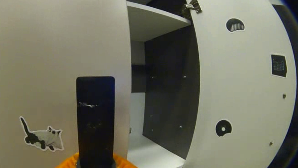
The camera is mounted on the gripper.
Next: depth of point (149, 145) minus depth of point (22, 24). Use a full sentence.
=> Along the depth axis, point (149, 145) lies beyond point (22, 24) by 401 millimetres.
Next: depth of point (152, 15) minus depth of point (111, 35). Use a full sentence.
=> Along the depth axis, point (152, 15) lies beyond point (111, 35) by 172 millimetres.
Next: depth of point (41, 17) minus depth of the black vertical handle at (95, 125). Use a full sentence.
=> Along the depth axis, point (41, 17) lies beyond the black vertical handle at (95, 125) by 21 millimetres.
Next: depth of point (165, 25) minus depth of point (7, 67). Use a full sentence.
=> Along the depth axis, point (165, 25) lies beyond point (7, 67) by 300 millimetres.
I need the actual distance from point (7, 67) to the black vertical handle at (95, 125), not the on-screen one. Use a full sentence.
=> From point (7, 67) to the black vertical handle at (95, 125) it is 137 millimetres.
